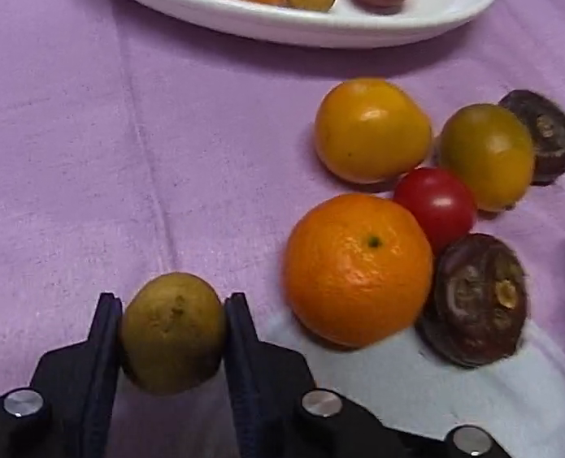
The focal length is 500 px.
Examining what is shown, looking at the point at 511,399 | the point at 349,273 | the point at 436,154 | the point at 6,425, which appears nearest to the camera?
the point at 6,425

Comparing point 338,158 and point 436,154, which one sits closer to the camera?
point 338,158

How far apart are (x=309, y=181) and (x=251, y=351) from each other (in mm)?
92

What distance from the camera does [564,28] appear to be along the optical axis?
0.275 m

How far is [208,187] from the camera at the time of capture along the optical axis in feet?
0.557

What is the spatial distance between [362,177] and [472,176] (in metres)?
0.042

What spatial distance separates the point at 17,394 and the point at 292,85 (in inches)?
6.49

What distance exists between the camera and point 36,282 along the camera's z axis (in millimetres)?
140

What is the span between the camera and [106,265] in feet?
0.486

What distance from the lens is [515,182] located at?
0.560ft

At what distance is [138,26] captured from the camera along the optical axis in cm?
20.8

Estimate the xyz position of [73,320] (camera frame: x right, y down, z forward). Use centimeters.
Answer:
(-6.1, 2.8, 13.7)

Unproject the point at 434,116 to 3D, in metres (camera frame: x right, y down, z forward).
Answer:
(0.069, -0.048, 0.212)

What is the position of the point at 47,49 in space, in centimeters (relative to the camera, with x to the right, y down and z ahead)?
(-10.1, -7.9, 19.1)

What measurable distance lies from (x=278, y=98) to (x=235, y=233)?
0.066 meters

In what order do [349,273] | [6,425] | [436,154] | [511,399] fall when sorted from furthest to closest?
[436,154] > [511,399] > [349,273] > [6,425]

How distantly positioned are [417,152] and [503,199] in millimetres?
40

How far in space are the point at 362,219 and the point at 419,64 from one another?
0.129m

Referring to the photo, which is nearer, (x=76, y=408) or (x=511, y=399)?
(x=76, y=408)

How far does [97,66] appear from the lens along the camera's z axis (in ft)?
0.625

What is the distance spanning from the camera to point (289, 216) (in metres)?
0.170

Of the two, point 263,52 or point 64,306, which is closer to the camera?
point 64,306

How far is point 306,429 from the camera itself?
8.0cm
